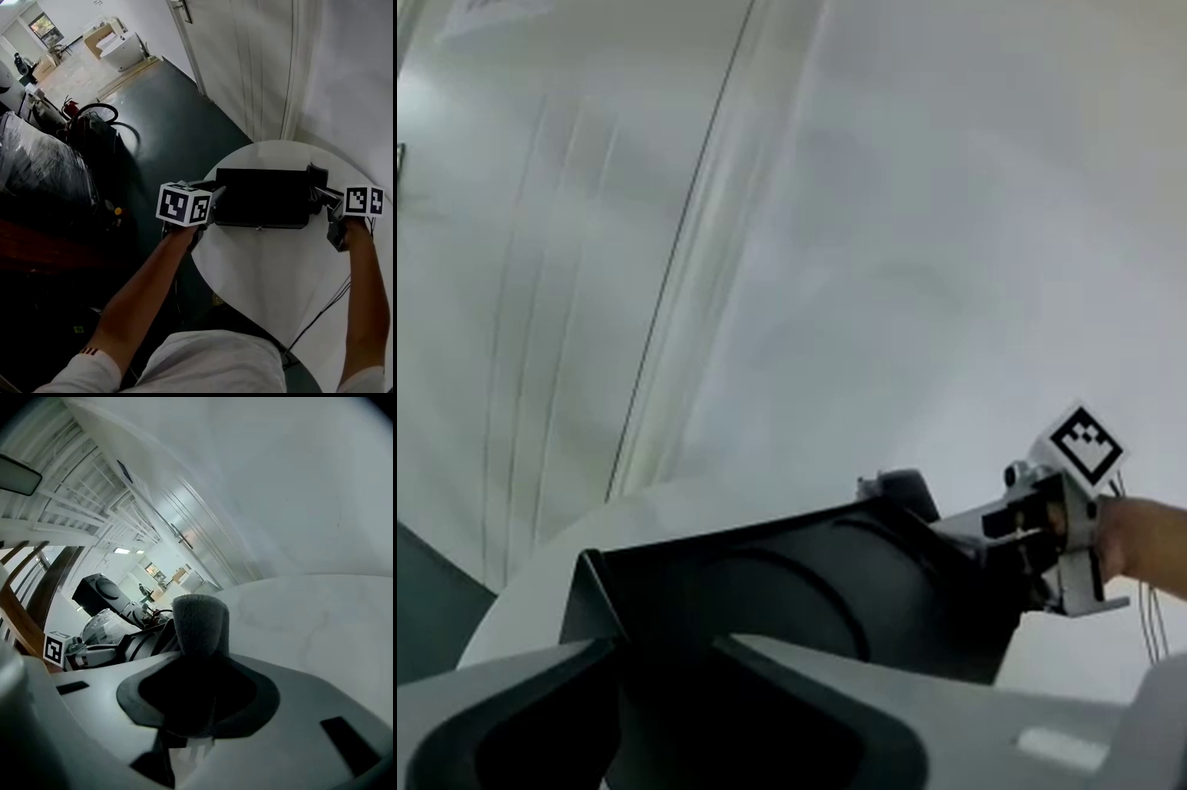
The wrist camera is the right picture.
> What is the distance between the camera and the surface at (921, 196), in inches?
19.6 inches
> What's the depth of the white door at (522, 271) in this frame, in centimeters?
53.6 centimeters
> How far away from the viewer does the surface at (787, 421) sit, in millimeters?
551 millimeters
